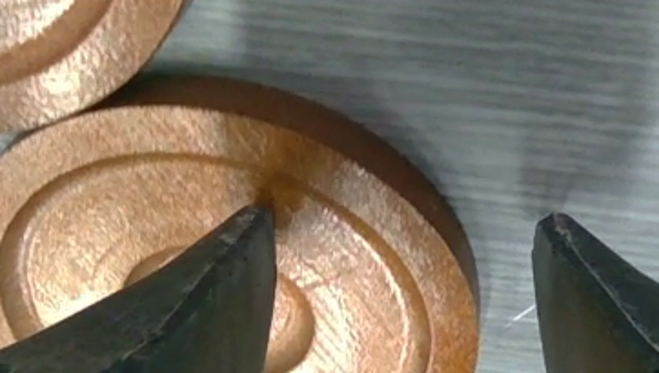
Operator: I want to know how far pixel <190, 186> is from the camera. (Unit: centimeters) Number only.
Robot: 15.0
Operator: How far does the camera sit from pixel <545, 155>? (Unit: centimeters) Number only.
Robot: 14.3
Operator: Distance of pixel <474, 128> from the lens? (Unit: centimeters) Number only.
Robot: 14.2
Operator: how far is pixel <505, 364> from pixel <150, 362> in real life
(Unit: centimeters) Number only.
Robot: 11.6
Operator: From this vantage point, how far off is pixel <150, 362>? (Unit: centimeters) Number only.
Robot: 8.3
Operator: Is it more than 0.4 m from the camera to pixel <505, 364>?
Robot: nope
